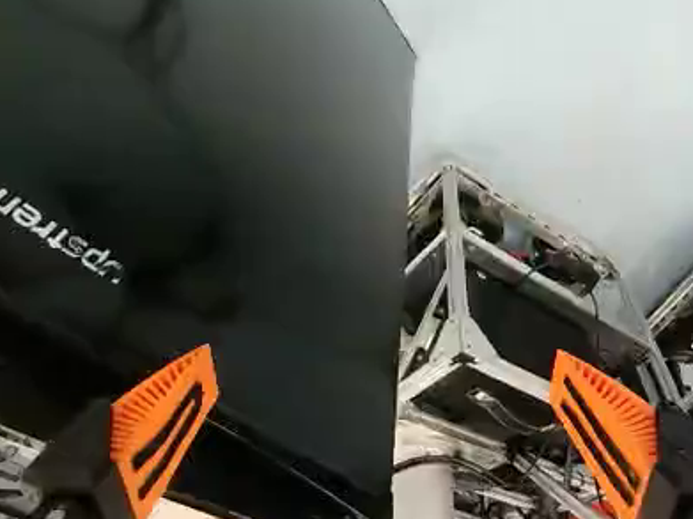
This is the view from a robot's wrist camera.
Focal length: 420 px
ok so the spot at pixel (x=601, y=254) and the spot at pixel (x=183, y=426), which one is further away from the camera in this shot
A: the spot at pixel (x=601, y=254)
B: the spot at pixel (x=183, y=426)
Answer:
A
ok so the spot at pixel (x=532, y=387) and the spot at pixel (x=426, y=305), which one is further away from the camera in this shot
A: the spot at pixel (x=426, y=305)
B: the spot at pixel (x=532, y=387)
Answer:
A
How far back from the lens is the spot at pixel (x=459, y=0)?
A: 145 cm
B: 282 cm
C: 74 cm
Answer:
C
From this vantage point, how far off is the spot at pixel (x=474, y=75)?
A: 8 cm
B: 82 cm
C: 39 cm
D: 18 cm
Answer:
B
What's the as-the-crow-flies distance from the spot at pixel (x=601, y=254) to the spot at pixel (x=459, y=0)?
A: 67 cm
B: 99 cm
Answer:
A
